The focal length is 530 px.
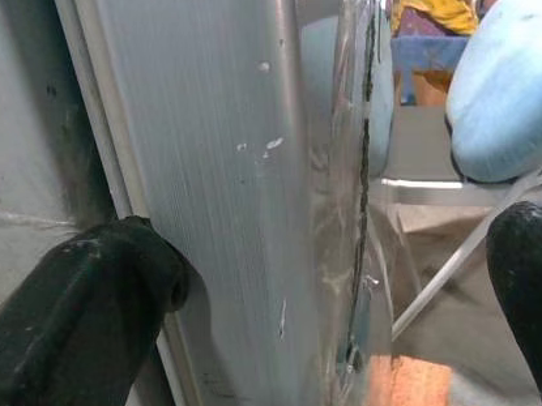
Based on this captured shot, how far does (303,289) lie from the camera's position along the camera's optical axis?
0.334 ft

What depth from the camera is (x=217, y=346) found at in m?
0.109

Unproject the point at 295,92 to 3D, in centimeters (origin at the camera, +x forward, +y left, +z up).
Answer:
(8.1, -0.4, 1.7)

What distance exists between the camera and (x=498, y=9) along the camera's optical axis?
98.9 centimetres

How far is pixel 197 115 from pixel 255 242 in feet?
0.081

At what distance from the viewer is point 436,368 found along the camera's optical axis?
82.1 centimetres

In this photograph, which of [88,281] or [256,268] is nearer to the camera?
[88,281]

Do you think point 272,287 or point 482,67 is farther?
point 482,67

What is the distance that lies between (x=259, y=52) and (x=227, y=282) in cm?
4.3

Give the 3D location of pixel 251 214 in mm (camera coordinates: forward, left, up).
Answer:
(91, 3, -2)

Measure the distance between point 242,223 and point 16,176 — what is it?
4.0 cm

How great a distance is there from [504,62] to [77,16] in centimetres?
93.5

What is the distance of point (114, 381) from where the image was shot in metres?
0.073

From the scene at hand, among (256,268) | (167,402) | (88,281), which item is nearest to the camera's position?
(88,281)

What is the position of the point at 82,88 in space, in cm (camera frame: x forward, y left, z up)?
(8.6, 3.0, 1.8)

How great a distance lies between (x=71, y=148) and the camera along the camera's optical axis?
92mm

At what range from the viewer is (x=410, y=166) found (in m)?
0.918

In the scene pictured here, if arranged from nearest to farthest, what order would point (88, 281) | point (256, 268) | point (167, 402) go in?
point (88, 281), point (256, 268), point (167, 402)

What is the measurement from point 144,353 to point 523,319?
0.061m

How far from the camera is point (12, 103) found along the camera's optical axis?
0.090 metres

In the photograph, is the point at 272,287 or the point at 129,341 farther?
the point at 272,287

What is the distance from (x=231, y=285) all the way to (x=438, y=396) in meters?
0.778

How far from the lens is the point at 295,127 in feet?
0.274
